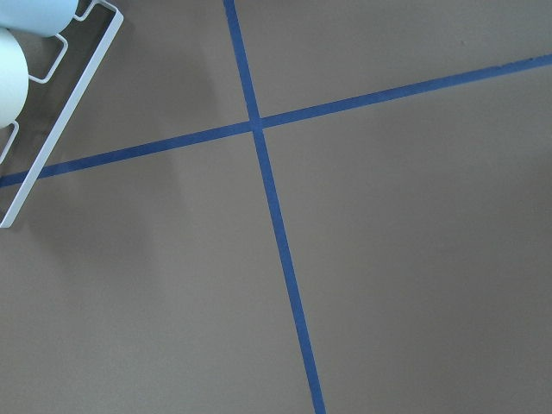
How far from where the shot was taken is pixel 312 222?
1.268ft

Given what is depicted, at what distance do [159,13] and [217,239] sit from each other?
22.6 centimetres

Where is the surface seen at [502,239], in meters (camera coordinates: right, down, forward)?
(0.218, 0.029, 0.387)

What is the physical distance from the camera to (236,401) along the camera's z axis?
386 millimetres

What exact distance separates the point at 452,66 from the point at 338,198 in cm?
16.9

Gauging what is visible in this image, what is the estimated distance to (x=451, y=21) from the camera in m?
0.39

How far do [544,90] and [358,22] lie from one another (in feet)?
0.63

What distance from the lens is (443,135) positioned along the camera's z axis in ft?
1.27

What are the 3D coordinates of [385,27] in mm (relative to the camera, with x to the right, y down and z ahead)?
(105, -176, 388)

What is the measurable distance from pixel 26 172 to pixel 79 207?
60 mm

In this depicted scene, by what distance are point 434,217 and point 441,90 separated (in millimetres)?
123

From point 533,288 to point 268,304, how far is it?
25.7 cm

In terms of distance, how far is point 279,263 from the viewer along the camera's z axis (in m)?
0.39

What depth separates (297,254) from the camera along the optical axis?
1.267ft

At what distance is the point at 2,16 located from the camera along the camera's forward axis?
26.9cm

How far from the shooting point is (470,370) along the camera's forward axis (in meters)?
0.39

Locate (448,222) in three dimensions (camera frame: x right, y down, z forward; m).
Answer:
(0.165, 0.012, 0.387)

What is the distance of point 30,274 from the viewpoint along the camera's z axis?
0.39 m
